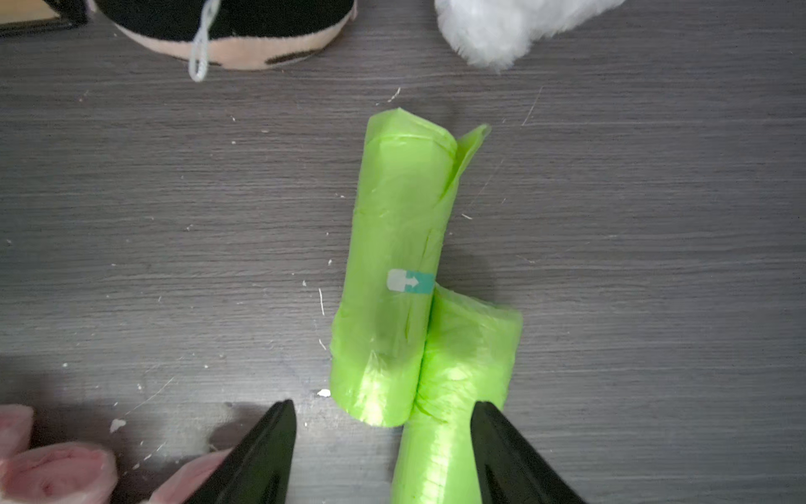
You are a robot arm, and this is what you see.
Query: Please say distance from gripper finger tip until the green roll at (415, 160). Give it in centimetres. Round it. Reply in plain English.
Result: Measured at the fingertips, my distance to the green roll at (415, 160) is 10 cm.
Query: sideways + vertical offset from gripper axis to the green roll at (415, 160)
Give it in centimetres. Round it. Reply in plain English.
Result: The sideways and vertical offset from the gripper's axis to the green roll at (415, 160) is 1 cm right and 7 cm up.
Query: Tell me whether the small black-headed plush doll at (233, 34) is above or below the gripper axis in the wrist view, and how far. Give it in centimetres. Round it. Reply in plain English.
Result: To bring the jaws onto the small black-headed plush doll at (233, 34) vertically in the wrist view, the gripper should travel 11 cm up.
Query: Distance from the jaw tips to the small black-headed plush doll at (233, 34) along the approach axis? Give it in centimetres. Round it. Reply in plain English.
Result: Ignoring sideways offset, the small black-headed plush doll at (233, 34) is ahead of the fingertips along the approach axis by 8 cm.
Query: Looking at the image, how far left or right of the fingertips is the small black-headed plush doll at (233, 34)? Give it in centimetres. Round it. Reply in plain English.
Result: The left/right gap between the gripper fingers and the small black-headed plush doll at (233, 34) measures 7 cm left.
